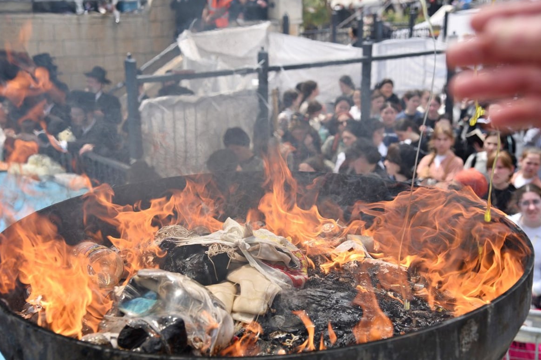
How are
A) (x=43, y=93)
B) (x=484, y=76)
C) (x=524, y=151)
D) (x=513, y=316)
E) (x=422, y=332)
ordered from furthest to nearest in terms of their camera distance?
(x=43, y=93) > (x=524, y=151) > (x=513, y=316) > (x=422, y=332) > (x=484, y=76)

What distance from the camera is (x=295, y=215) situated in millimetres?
4071

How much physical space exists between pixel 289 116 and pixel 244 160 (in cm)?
177

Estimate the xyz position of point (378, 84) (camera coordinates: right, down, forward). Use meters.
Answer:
(1.78, -1.58, 8.84)

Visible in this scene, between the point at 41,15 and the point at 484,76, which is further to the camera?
the point at 41,15

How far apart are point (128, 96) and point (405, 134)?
3572 millimetres

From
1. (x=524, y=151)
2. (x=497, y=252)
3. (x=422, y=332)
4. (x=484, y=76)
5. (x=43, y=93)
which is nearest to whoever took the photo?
(x=484, y=76)

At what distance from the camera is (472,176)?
5.10 meters

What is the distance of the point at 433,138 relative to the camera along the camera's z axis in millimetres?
6021

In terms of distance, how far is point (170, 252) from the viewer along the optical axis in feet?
10.4

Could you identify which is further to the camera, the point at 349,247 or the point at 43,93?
the point at 43,93

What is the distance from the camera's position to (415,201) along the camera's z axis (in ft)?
12.4

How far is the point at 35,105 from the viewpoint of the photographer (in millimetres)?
7081

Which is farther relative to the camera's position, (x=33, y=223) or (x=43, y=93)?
(x=43, y=93)

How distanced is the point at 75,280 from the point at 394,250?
2065 millimetres

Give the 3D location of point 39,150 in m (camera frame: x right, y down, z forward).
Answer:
(-2.78, -0.36, 6.45)

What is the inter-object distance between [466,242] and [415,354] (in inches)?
60.7

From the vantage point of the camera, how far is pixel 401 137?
7153 millimetres

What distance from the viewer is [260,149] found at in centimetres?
695

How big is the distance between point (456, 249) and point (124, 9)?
10548 mm

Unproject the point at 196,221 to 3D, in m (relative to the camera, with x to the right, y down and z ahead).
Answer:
(-0.55, 0.31, 3.99)

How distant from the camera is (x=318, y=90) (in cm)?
871

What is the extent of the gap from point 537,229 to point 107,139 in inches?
192
